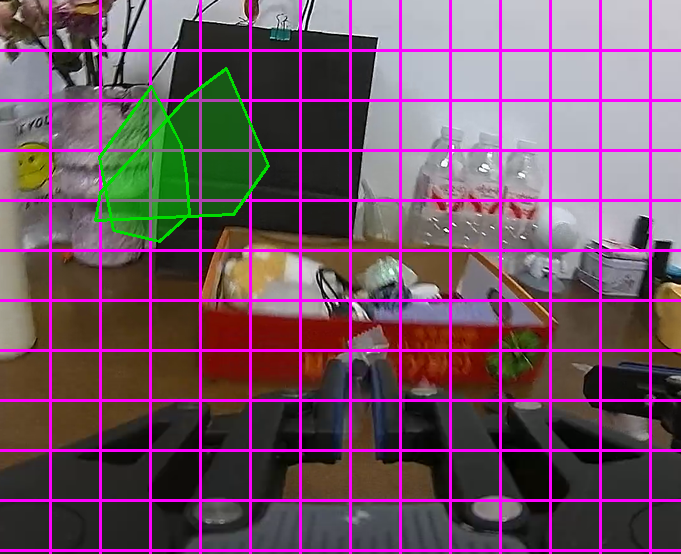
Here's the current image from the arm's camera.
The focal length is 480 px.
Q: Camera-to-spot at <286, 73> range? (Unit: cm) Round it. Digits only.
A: 54
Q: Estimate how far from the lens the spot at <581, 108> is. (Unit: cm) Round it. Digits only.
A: 69
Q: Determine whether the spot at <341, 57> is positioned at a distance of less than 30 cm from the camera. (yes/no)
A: no
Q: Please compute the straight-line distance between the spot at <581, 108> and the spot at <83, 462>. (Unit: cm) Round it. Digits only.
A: 83
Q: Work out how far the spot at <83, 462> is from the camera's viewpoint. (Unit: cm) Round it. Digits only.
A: 7
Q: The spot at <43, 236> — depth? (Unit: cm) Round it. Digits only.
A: 63
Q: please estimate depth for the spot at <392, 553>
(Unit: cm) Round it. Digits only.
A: 5
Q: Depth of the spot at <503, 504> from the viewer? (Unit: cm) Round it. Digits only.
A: 6
